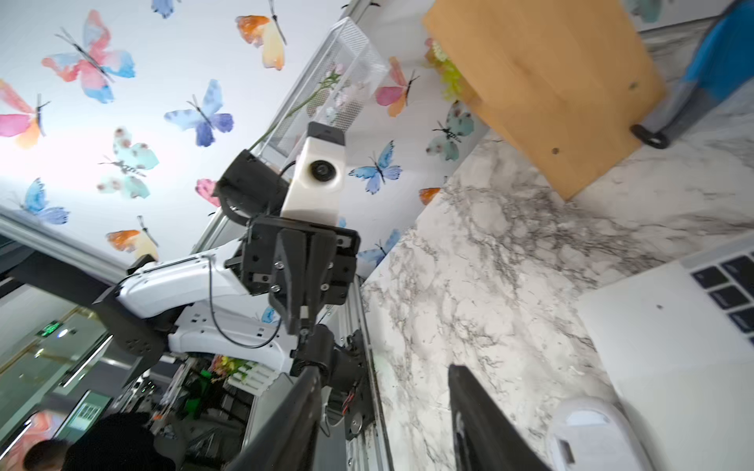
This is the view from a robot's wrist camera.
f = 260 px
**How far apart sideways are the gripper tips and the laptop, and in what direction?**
25.7 cm to the right

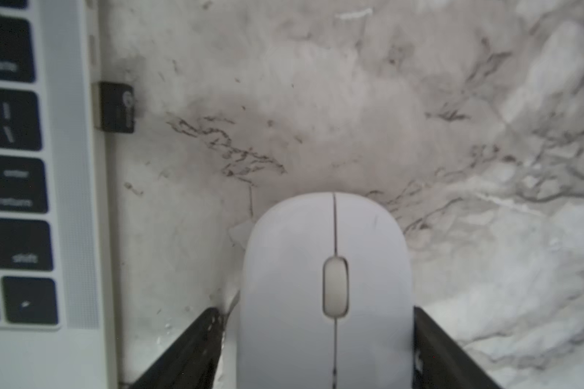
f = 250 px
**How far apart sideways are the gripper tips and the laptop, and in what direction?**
9.7 cm to the left

